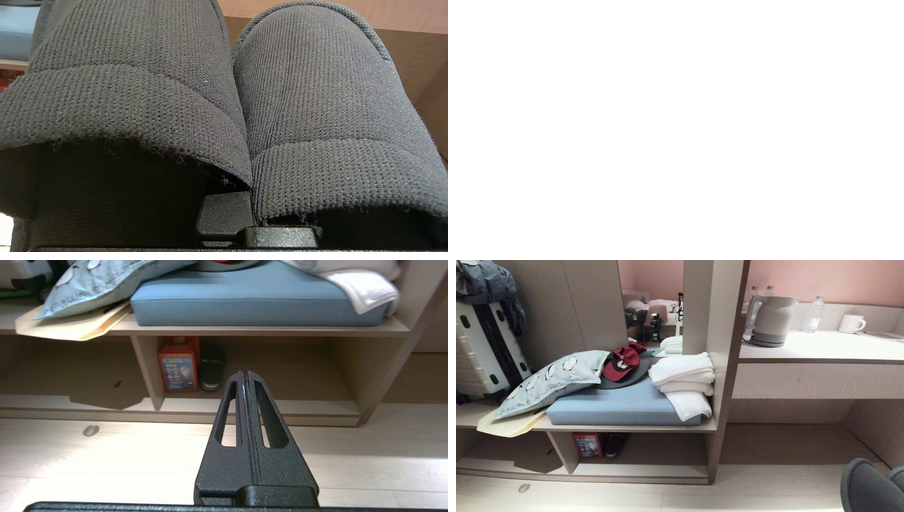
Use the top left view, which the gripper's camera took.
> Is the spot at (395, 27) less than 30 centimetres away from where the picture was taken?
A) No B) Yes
A
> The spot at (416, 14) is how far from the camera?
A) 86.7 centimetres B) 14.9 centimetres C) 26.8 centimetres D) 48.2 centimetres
D
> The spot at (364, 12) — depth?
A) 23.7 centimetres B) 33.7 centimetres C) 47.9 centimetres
C
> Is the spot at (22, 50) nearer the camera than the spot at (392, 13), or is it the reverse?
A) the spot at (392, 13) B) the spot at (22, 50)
A
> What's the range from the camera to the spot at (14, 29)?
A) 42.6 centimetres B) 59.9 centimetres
B
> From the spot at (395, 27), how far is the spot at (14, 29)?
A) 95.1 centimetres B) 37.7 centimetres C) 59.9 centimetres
A
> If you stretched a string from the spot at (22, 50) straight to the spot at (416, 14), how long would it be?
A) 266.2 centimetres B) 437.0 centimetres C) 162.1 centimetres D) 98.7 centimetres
D
